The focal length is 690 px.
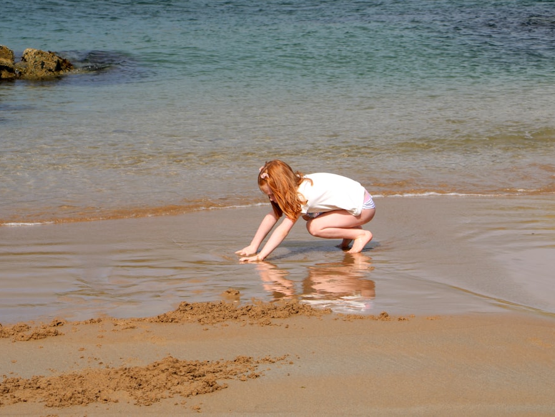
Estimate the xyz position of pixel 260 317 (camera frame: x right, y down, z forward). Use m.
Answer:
(-0.09, 0.60, 3.79)

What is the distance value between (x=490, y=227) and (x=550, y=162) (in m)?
3.52

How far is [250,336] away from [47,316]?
1.21 meters

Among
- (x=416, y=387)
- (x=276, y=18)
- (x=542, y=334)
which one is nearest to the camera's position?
(x=416, y=387)

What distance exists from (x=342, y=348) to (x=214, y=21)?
19879mm

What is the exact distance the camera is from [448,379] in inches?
118

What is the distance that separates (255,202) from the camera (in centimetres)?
718

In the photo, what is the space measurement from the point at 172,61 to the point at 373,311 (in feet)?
46.1

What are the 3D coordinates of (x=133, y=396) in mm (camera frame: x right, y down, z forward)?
(-591, 771, 2843)

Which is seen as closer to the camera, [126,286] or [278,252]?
[126,286]

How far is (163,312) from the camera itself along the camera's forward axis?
3.92 m

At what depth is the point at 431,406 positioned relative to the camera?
9.09ft

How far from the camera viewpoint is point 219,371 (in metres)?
3.07

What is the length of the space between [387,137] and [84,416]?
8004 millimetres

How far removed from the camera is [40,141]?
379 inches

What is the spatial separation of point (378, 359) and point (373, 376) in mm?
192

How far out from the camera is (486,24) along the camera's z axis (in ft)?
72.6

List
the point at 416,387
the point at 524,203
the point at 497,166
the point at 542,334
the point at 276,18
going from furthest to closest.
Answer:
1. the point at 276,18
2. the point at 497,166
3. the point at 524,203
4. the point at 542,334
5. the point at 416,387

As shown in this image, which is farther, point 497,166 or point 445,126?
point 445,126

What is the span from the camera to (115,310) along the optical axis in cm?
398

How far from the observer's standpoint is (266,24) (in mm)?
21345

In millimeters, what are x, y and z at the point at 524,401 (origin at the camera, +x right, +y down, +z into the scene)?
(1002, 782, 2804)

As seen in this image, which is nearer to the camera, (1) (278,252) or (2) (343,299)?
(2) (343,299)
